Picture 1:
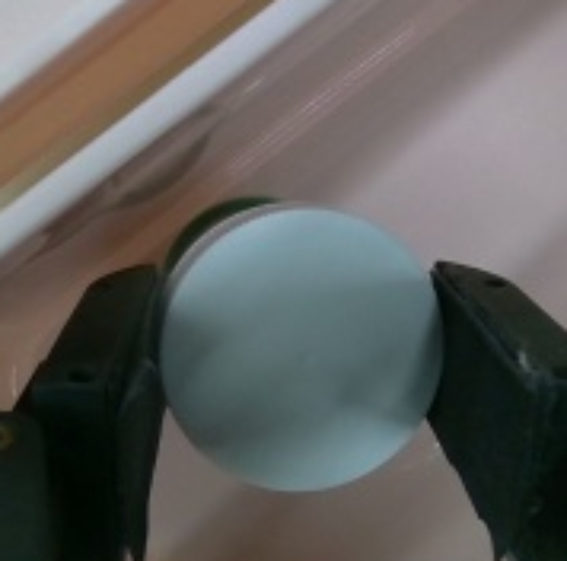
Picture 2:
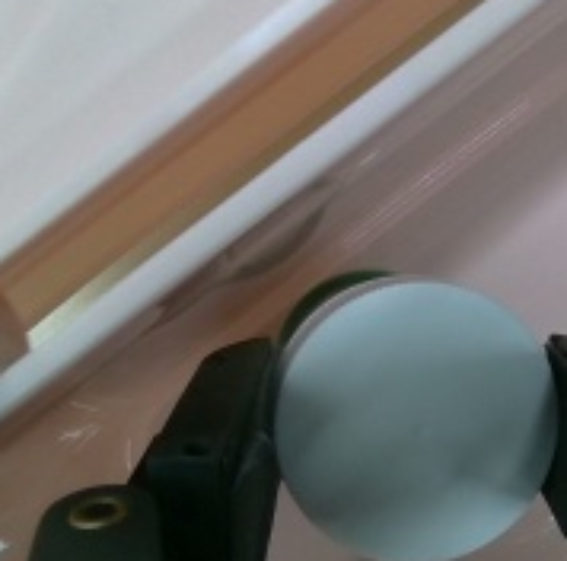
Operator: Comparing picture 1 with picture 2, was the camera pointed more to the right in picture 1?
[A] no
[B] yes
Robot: [B] yes
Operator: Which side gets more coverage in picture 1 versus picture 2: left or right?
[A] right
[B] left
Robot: [A] right
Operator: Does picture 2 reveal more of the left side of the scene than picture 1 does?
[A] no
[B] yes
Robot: [B] yes
